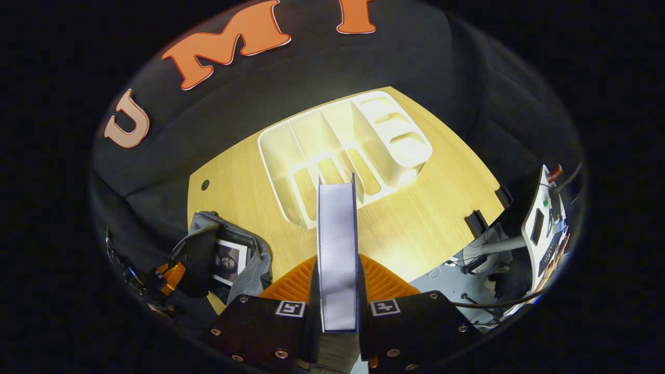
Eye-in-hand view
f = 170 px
Q1. If you measured straight from pixel column 408, row 156 to the schoolbag @ column 247, row 272 with a ruler, what would you get? Use a full sentence.
A1. The schoolbag @ column 247, row 272 lies at a distance from pixel column 408, row 156 of about 48.6 cm.

Q2. Find the distance between the schoolbag @ column 247, row 272 and the camera. Use a full sentence.
A2. From the lens, the schoolbag @ column 247, row 272 is about 33.6 cm away.

Q3. Next: pixel column 408, row 156 or pixel column 442, row 125, which is closer to the camera? Use a full sentence.
A3. Of pixel column 408, row 156 and pixel column 442, row 125, the one in front from the camera's view is pixel column 408, row 156.

Q4. Quick sanity check: pixel column 436, row 156 more than 20 cm out from the camera? (yes/no)
A4. yes

Q5. Report the depth value at pixel column 298, row 302. Use a full sentence.
A5. Seen from the camera, pixel column 298, row 302 lies at a depth of 6.7 cm.

Q6. Which lies at the greater depth: pixel column 217, row 224 or pixel column 336, row 309? Use a full sentence.
A6. Between pixel column 217, row 224 and pixel column 336, row 309, the greater distance from the camera belongs to pixel column 217, row 224.

